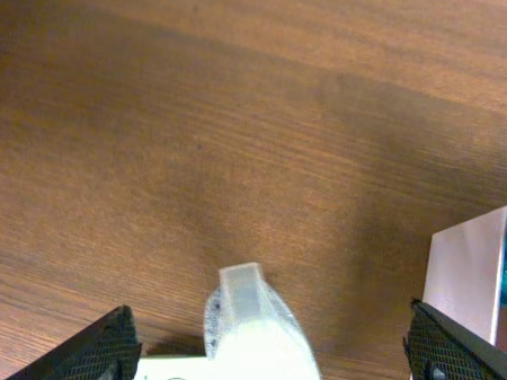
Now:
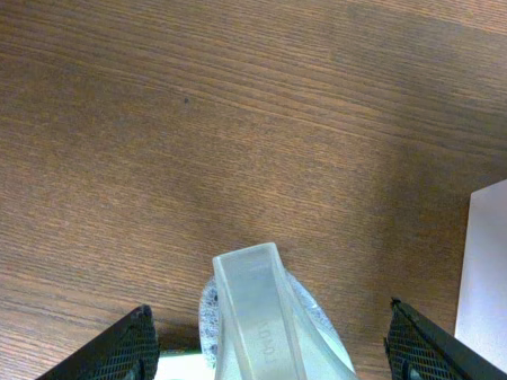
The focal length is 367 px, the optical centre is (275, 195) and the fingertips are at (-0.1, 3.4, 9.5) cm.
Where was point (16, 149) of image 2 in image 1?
[56, 180]
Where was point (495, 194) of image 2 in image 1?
[447, 237]
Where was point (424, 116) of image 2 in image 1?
[396, 169]
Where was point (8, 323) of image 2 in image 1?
[40, 325]
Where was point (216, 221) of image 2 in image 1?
[219, 248]
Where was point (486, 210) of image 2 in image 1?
[441, 249]
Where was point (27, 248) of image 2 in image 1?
[59, 263]
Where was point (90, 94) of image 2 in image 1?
[121, 137]
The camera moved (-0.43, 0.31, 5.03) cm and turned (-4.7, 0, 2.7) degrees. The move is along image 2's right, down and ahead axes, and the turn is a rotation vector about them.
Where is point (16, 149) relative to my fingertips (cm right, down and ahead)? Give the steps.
In image 1: (56, 180)
Lens distortion: small
Without the rotation = (56, 180) rotated by (4.7, 0, -2.7) degrees = (54, 160)
Disparity in x = 54 - 16 = 38 px
Pixels from centre = 54 - 275 = -221 px
Depth = (focal length * move right - pixels from centre * move ahead) / disparity = (367 * (-0.43) - (-221) * 5.03) / 38 = (-157.81 - (-1111.63)) / 38 = 953.82 / 38 = 25.1 cm
Right of the camera ~ -18.0 cm
Down from the camera ~ -3.2 cm
Offset = (right, down, depth) - fingertips = (-18.0, -3.2, 25.1) - (-0.1, 3.4, 9.5) = (-17.9, -6.6, 15.6) cm
Between the fingers? no
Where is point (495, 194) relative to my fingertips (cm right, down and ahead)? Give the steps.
In image 1: (447, 237)
Lens distortion: small
Without the rotation = (447, 237) rotated by (4.7, 0, -2.7) degrees = (447, 199)
Disparity in x = 447 - 495 = -48 px
Pixels from centre = 447 - 275 = 172 px
Depth = (focal length * move right - pixels from centre * move ahead) / disparity = (367 * (-0.43) - 172 * 5.03) / (-48) = (-157.81 - 865.16) / (-48) = -1022.97 / (-48) = 21.3 cm
Right of the camera = (x - centre x) * depth / focal length = (495 - 275) * 21.3 / 367 = 12.8 cm
Down from the camera = (y - centre y) * depth / focal length = (194 - 195) * 21.3 / 367 = -0.1 cm
Offset = (right, down, depth) - fingertips = (12.8, -0.1, 21.3) - (-0.1, 3.4, 9.5) = (12.9, -3.5, 11.8) cm
Between the fingers? no
